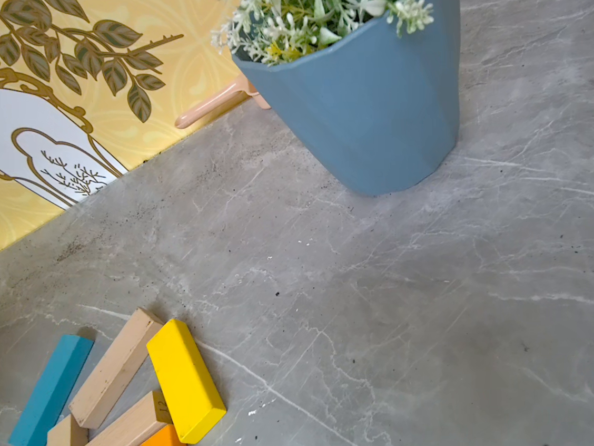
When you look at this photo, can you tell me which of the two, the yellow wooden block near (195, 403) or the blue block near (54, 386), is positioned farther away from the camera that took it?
the blue block
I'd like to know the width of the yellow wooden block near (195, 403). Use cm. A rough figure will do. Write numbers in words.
four centimetres
